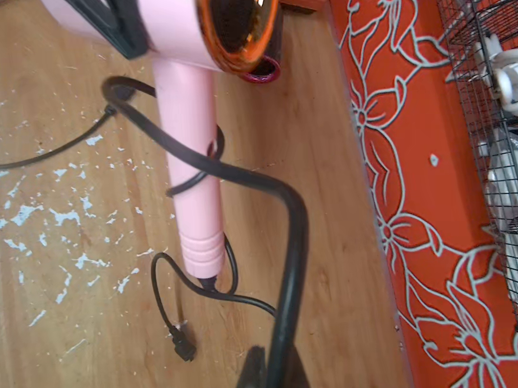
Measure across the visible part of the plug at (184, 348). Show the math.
Physical size ≈ 4.5 cm
Opposite edges: (172, 332), (193, 359)
Size in the image = √((193 - 172)² + (359 - 332)²) = 34 px
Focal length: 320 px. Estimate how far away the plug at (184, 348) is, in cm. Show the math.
Depth = focal length × physical size / size in the image = 320 × 4.5 / 34 = 42.4 cm
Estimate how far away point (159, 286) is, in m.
0.427
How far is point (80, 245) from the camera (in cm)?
38.9
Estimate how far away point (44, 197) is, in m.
0.379
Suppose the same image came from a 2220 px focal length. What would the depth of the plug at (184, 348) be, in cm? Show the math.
Depth = focal length × physical size / size in the image = 2220 × 4.5 / 34 = 293.8 cm
